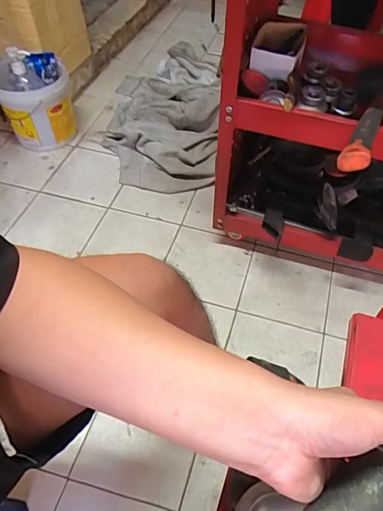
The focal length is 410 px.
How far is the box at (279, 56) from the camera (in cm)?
84.5
